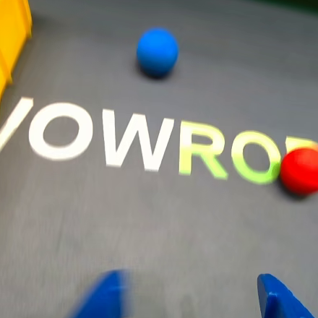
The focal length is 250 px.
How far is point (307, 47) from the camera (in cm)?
26.4
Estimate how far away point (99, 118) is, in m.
0.178
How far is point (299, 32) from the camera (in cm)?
27.3
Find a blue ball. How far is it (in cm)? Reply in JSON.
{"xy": [157, 50], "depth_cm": 18.3}
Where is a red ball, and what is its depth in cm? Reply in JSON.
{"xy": [306, 170], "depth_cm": 16.7}
